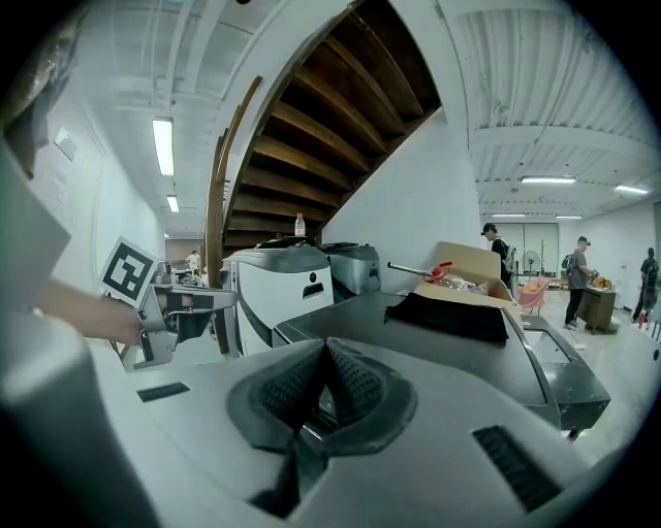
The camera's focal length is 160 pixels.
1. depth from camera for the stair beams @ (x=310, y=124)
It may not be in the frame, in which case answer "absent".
about 92.0 cm
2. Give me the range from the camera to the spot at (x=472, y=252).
about 102.2 cm
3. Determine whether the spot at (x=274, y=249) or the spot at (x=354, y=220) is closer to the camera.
the spot at (x=274, y=249)
